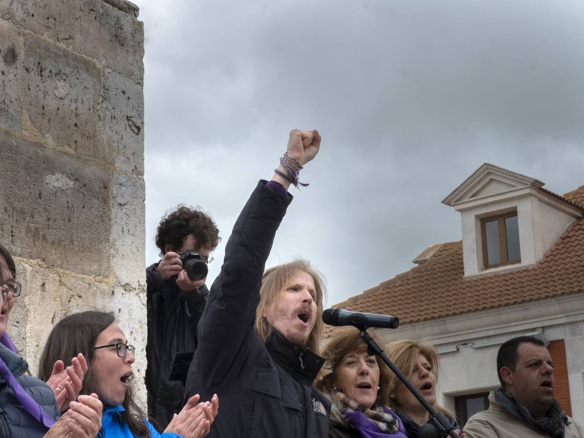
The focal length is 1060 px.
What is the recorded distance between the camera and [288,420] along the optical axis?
12.3 ft

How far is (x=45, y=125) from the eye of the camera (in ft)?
13.9

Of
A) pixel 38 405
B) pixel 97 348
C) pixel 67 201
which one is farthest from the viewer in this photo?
pixel 67 201

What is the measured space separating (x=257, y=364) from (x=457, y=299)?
1562 cm

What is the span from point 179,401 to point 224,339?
1025 mm

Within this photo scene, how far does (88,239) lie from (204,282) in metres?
0.66

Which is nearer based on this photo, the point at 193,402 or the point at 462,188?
the point at 193,402

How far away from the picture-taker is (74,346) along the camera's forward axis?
140 inches

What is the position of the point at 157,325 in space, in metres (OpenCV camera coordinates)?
(-0.60, 0.47, 4.74)

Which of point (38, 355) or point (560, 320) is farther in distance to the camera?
point (560, 320)

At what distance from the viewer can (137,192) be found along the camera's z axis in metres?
4.55

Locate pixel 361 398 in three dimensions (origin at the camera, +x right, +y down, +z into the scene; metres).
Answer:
(0.31, 0.79, 4.67)

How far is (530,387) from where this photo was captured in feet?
18.8

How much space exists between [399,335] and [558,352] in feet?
8.67

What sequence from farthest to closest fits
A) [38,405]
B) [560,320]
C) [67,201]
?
[560,320] > [67,201] > [38,405]

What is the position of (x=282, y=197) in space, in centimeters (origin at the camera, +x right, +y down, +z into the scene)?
(-3, -7, 361)

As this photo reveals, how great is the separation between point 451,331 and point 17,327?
15213mm

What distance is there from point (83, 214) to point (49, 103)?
464 millimetres

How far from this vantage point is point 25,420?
9.67 ft

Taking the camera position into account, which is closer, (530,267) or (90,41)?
(90,41)

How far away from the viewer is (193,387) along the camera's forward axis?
12.4 feet

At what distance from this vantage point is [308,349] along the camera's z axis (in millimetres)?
4028

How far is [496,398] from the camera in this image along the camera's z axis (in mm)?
5754
